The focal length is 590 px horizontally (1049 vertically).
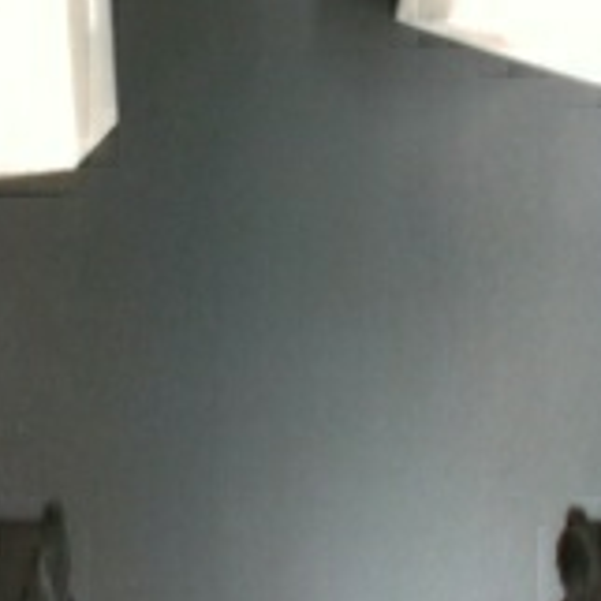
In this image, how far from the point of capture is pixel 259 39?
0.115 meters

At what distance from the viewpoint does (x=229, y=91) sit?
0.116 m

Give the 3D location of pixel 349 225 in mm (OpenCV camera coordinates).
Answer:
(10, -9, 124)

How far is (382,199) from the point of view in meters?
0.123

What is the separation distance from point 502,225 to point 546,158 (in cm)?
1.2

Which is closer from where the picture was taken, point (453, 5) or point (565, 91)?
point (453, 5)

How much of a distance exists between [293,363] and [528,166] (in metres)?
0.055

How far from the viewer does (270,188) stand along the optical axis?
0.121 m

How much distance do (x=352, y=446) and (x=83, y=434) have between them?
5.8cm

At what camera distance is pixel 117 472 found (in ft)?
0.417

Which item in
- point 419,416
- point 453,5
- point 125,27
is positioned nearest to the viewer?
point 453,5

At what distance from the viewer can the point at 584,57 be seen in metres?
0.092

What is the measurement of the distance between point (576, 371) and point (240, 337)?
75 mm

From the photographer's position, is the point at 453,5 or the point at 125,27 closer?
the point at 453,5

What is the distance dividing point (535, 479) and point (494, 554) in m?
0.013

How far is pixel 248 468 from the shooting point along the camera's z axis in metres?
0.130

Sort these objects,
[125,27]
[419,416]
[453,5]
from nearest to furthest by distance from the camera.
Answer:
1. [453,5]
2. [125,27]
3. [419,416]

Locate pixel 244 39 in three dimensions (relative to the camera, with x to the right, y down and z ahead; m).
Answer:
(-0.011, -0.029, 0.115)

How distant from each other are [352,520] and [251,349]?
33 millimetres

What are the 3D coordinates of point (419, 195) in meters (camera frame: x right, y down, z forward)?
(0.025, -0.012, 0.124)

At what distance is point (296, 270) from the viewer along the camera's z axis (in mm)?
124

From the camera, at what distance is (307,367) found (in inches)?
5.04
